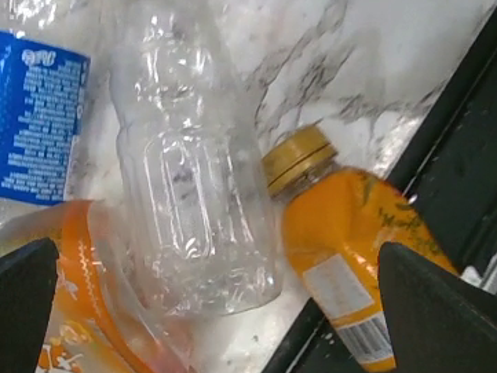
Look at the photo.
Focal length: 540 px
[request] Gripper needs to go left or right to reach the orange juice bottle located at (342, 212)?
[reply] Right
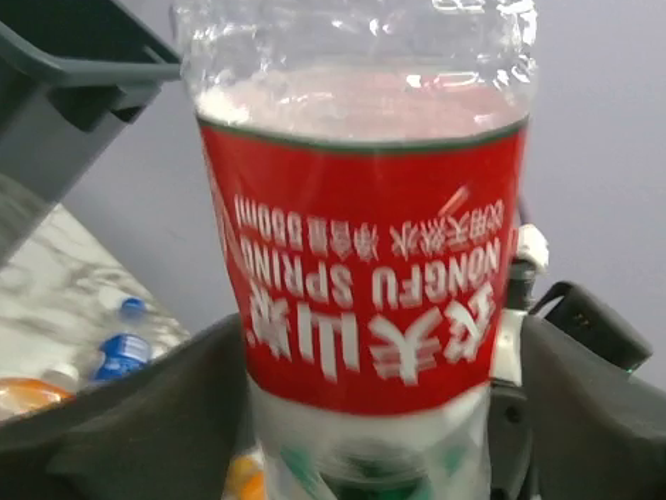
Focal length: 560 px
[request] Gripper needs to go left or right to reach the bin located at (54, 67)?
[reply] Left
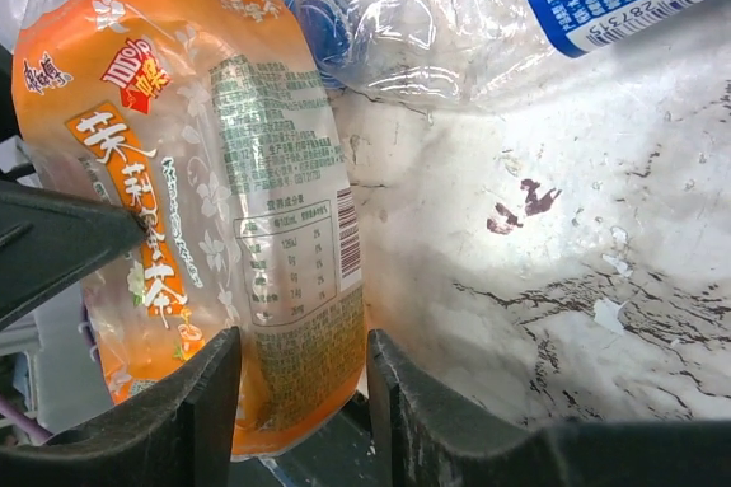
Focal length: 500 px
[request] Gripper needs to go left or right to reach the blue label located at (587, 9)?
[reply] Right
